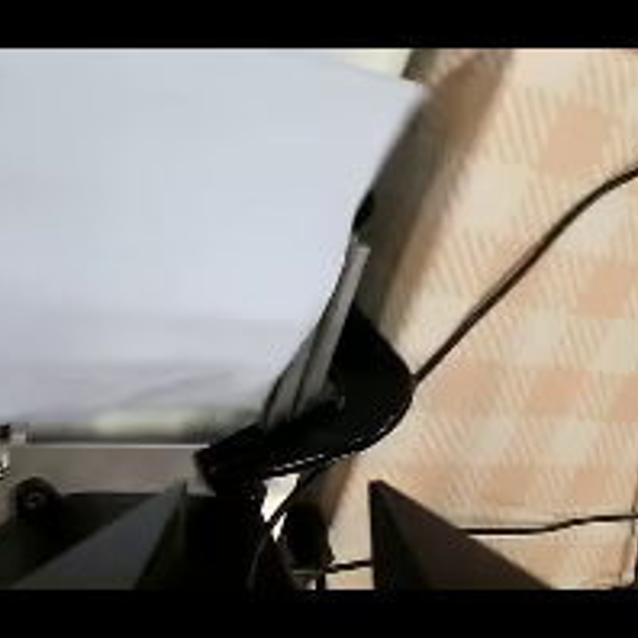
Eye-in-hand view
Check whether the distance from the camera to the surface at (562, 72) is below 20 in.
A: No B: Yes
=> B
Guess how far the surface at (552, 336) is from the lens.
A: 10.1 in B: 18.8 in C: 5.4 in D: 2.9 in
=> B
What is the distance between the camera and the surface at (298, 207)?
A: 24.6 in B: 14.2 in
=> B
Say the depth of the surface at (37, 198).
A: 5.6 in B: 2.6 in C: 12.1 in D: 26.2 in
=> C
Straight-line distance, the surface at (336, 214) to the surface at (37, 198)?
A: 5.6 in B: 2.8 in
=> A
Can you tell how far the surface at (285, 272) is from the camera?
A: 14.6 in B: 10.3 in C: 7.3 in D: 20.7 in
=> A
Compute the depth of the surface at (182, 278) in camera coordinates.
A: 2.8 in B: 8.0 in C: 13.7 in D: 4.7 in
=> C
